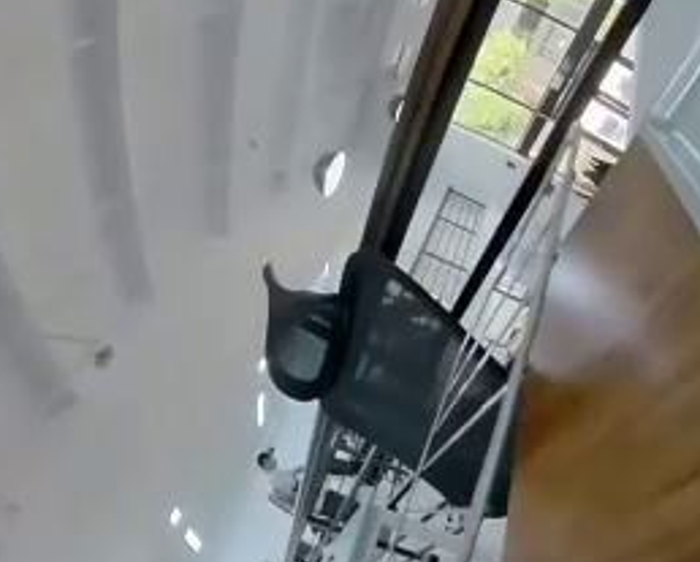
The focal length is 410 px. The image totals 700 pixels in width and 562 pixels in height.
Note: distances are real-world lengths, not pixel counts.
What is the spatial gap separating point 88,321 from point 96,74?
2154mm

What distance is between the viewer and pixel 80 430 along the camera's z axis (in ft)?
11.595

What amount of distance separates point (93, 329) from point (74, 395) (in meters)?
0.649

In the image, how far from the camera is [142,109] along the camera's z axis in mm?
3585

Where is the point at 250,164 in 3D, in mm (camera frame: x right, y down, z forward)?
(-1251, -1490, 5336)

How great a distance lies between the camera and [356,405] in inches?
29.82

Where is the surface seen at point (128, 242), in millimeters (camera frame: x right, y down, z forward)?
(-2209, -452, 4058)

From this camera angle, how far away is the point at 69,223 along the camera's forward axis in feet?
10.726

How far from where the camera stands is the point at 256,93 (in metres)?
4.843

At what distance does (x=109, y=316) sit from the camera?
4.030m

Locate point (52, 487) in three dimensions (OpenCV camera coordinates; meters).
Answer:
(-2.823, 1.682, 3.092)

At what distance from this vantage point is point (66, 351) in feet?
11.235

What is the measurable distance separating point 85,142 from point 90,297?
4.600 ft

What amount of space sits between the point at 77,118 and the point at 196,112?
139.1 cm

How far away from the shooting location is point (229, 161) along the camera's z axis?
4.976 metres

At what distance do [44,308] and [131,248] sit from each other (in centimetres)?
113.0

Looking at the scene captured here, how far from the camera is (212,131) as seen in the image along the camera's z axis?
455.5cm
